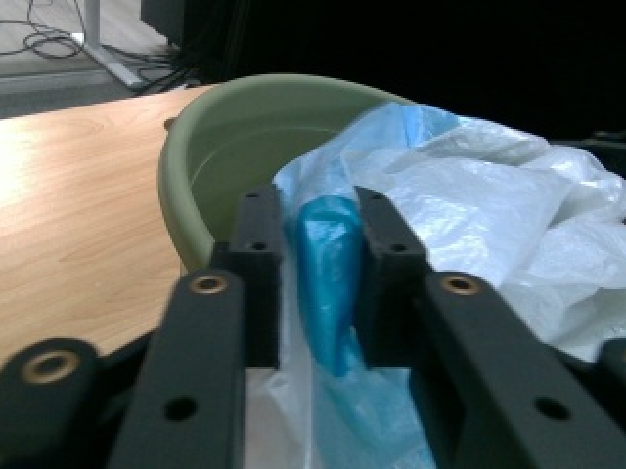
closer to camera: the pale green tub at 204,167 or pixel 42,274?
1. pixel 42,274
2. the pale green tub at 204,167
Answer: 2
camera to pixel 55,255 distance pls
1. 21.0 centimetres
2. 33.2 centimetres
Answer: 2
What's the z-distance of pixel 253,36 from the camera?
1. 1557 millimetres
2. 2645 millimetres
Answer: 1
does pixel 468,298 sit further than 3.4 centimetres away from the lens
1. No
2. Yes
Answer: 2
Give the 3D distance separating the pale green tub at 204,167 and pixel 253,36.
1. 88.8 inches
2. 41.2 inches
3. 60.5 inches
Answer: 3
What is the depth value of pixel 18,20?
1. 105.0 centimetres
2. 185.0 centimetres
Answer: 2
